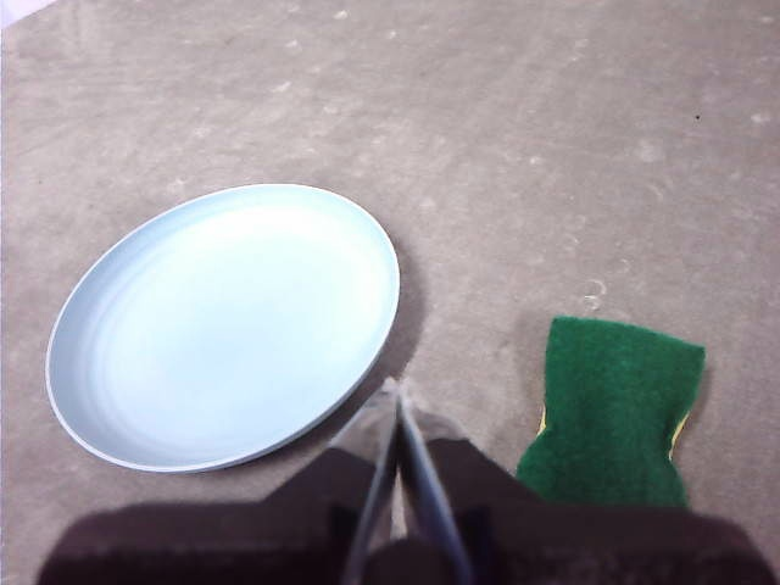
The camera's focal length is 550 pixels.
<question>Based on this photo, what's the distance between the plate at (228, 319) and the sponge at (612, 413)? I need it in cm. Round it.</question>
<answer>~22 centimeters.</answer>
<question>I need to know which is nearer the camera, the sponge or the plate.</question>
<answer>The sponge.</answer>
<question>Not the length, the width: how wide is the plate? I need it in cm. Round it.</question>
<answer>~19 centimeters.</answer>
